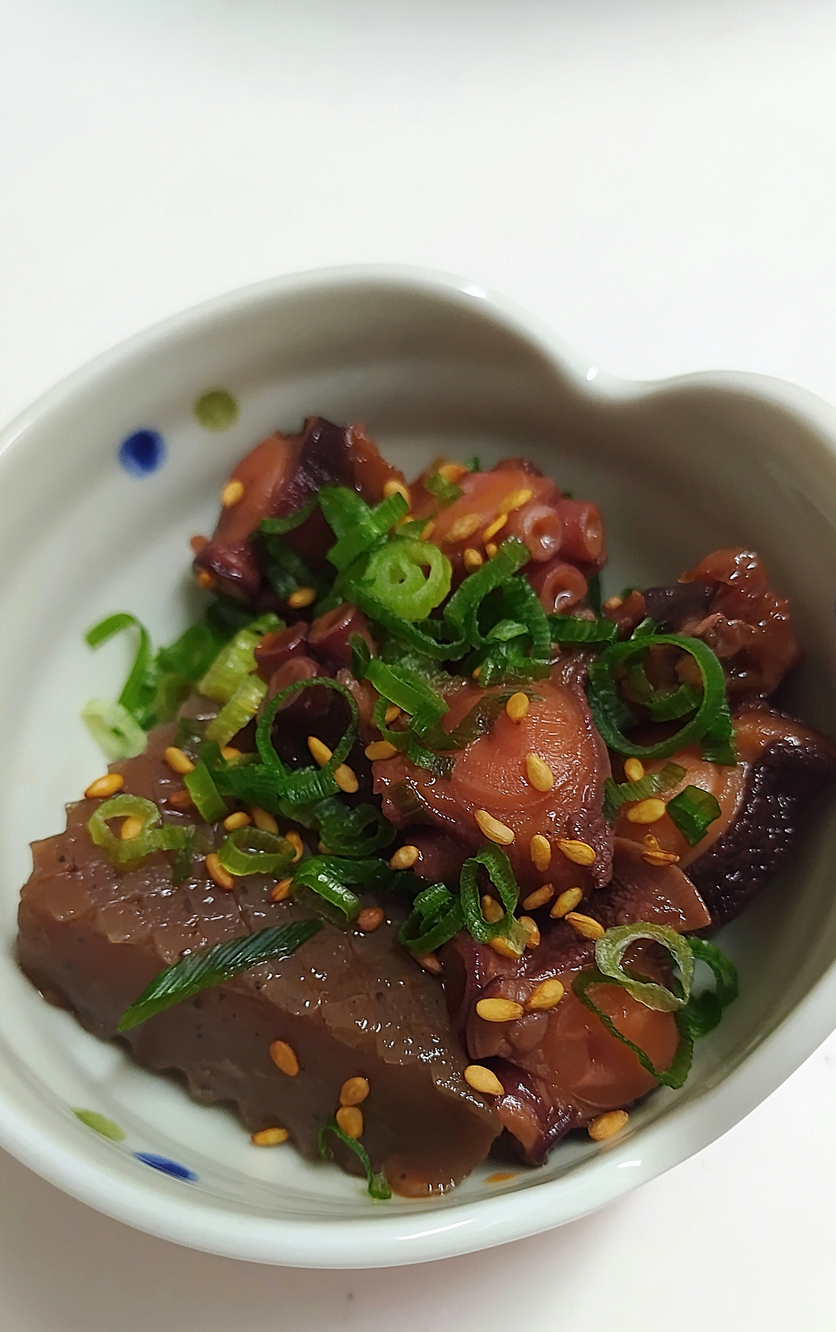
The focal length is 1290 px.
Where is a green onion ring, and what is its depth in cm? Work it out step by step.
Pixel: (621, 713)
Opposite edges: (590, 706), (724, 684)
Size in the image = sqrt((724 - 590)^2 + (706 - 684)^2) = 136 px
Real size: about 1.2 cm
Depth = focal length * real size / size in the image = 1290 * 1.2 / 136 = 11.4 cm
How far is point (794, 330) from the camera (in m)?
0.15
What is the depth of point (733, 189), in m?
0.16
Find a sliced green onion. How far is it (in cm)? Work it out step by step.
Pixel: (217, 968)
Opposite edges: (119, 1022), (318, 921)
Size in the image = sqrt((318 - 119)^2 + (1022 - 921)^2) = 223 px
Real size: about 1.9 cm
Depth = focal length * real size / size in the image = 1290 * 1.9 / 223 = 11.0 cm
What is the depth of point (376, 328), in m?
0.12
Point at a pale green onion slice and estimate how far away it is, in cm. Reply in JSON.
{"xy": [647, 987], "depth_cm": 10.6}
